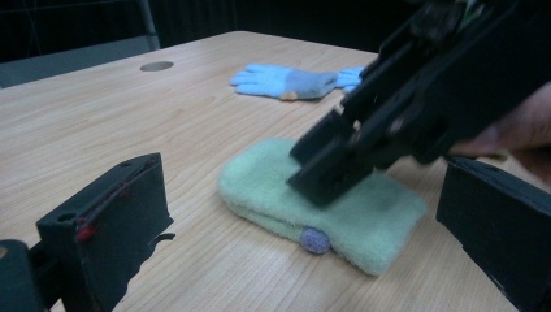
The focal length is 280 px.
Question: To tow the mitten closer to the centre of the photo, which side of it should the rope be tied to, right or left?
Answer: left

Question: Which way should the gripper drift, left or right, to bump into the mitten?
Answer: right

